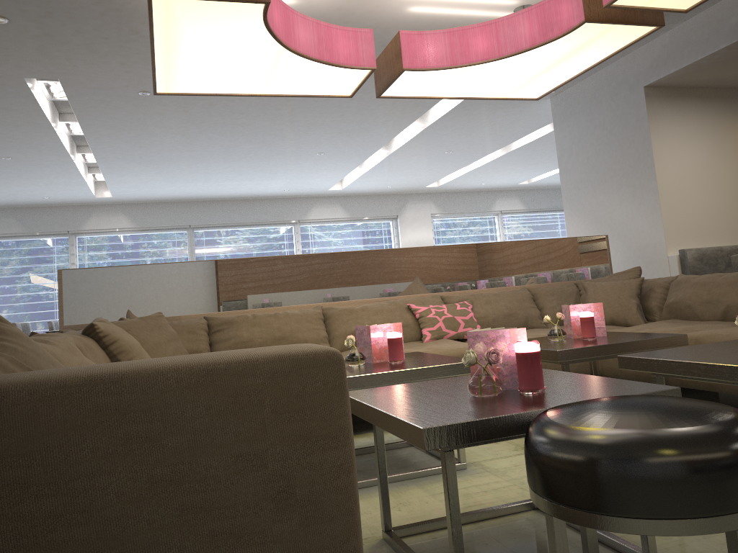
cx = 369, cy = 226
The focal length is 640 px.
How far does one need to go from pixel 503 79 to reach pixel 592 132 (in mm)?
2297

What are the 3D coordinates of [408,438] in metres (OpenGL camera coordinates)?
(0.08, -0.46, -1.38)

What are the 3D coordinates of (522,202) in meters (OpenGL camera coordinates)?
(2.91, 0.45, -12.07)

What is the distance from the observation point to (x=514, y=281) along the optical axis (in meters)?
4.51

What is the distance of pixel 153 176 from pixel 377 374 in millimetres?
6650

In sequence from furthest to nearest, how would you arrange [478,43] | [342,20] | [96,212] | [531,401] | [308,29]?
[96,212] > [342,20] > [478,43] > [308,29] > [531,401]

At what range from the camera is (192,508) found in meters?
0.75

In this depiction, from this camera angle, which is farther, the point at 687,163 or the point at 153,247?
the point at 153,247

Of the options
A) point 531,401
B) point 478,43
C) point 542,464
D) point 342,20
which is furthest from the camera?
point 342,20

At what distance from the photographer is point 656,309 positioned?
3876 millimetres

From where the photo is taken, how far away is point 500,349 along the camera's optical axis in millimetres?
1697

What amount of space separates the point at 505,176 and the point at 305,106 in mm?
5403

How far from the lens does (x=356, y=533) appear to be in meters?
0.82

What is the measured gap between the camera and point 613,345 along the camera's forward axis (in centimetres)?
265

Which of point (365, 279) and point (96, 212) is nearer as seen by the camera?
point (365, 279)

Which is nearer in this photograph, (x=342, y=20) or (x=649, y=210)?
(x=342, y=20)

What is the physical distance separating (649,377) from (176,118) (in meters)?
4.52

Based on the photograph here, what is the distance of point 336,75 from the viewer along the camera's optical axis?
3.48 m

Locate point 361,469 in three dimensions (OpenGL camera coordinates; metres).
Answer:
(-0.03, -0.99, -2.59)

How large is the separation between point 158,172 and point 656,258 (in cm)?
583

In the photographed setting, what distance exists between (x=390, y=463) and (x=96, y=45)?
328 centimetres

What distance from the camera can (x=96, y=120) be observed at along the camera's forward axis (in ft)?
18.9

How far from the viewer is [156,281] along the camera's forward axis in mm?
3801
